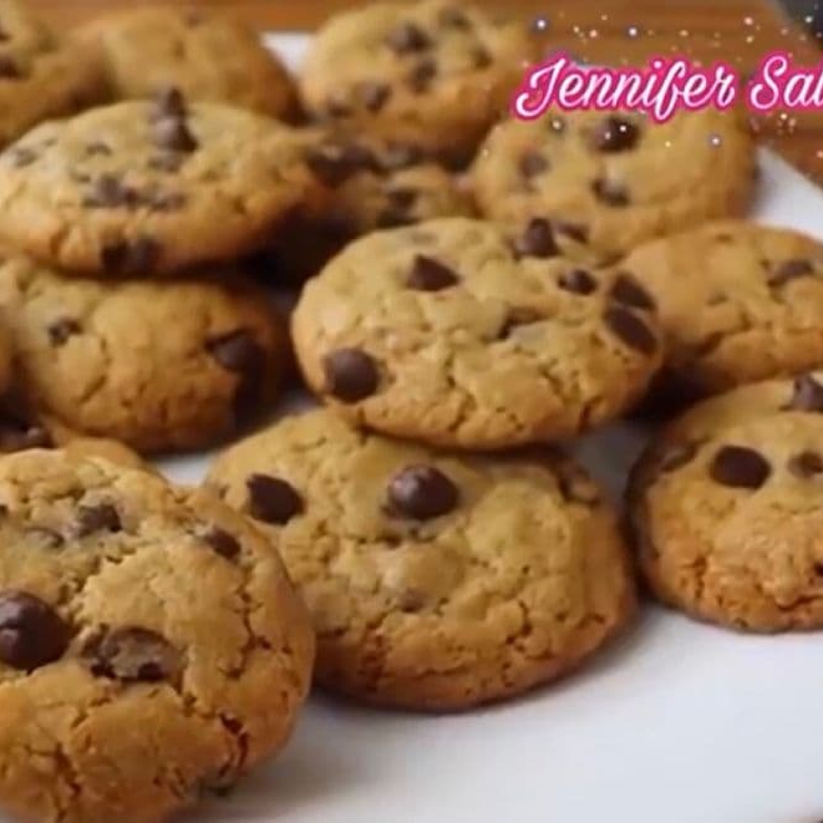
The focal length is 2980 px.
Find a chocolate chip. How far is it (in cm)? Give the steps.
Location: (133, 655)
Endpoints: (85, 650), (181, 660)
Span in pixels = √((181 − 85)² + (660 − 650)²) = 97 px
Real span ≈ 1.3 cm
Depth = focal length × real span ÷ span in pixels = 2980 × 1.3 ÷ 97 = 39.9 cm
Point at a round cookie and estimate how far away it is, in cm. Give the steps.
Location: (432, 558)
Endpoints: (208, 479), (623, 625)
Span in pixels = √((623 − 208)² + (625 − 479)²) = 440 px
Real span ≈ 6.4 cm
Depth = focal length × real span ÷ span in pixels = 2980 × 6.4 ÷ 440 = 43.3 cm
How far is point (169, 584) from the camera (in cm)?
40.2
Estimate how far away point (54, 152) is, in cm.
49.0
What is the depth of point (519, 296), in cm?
46.1
